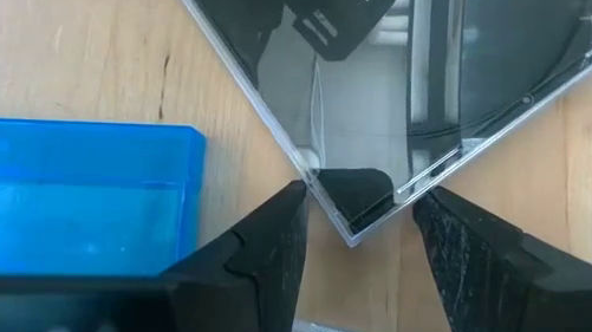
<question>Find the gripper displacement, left-right and up-down in the camera view, that aligns it with the blue case near (69, 196). Give it in m.</question>
<answer>Left 0.079m / up 0.008m.</answer>
